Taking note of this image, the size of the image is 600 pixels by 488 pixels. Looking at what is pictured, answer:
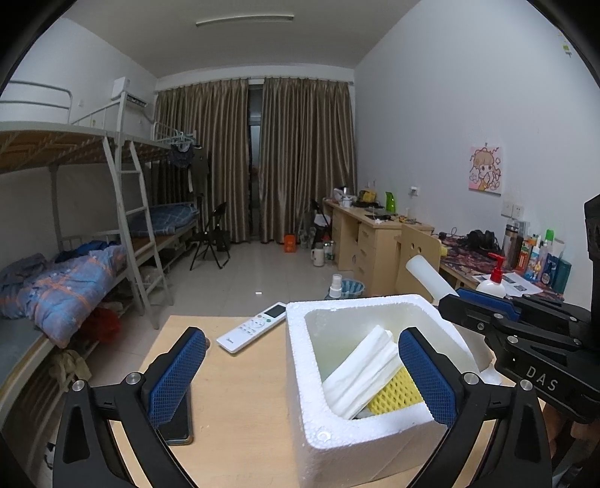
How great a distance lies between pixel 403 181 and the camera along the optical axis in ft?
6.870

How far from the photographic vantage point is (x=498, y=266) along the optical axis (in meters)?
0.337

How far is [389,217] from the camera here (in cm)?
191.8

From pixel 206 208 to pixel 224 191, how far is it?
396mm

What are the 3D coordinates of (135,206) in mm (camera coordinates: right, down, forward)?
(-2400, -787, 2634)

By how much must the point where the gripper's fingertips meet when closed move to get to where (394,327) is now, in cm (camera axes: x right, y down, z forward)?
(11.7, 4.8, 13.7)

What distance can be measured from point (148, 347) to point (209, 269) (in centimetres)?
141.7

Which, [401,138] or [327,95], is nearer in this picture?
[401,138]

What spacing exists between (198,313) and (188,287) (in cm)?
52.9

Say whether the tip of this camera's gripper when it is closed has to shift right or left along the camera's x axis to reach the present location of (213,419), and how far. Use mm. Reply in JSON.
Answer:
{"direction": "left", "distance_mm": 122}

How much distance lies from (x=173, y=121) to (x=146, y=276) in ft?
8.695

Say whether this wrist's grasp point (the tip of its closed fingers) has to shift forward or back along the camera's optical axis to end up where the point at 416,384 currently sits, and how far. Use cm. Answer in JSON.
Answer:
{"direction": "back", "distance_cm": 4.6}

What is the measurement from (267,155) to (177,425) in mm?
3500

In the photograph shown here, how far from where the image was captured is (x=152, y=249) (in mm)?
1633

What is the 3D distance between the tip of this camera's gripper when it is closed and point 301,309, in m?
0.115

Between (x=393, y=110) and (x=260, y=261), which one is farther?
(x=260, y=261)

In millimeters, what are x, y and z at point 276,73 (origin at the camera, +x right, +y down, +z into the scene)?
(-394, -2995, 2764)

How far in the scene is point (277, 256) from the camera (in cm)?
306.6

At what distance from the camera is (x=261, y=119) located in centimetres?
302.3

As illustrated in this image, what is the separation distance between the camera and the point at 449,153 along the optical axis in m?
1.352

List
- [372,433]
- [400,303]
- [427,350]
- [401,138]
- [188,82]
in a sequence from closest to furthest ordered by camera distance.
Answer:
[427,350]
[372,433]
[400,303]
[401,138]
[188,82]

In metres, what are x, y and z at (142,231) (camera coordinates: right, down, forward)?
(-1.949, -0.370, 2.332)

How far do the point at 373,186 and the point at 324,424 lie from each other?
307.1 centimetres

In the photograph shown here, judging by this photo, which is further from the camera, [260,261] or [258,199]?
[258,199]

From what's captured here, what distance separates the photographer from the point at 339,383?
220 mm

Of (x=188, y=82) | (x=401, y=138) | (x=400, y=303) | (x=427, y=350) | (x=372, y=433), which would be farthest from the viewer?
(x=188, y=82)

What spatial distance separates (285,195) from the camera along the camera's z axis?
133.80 inches
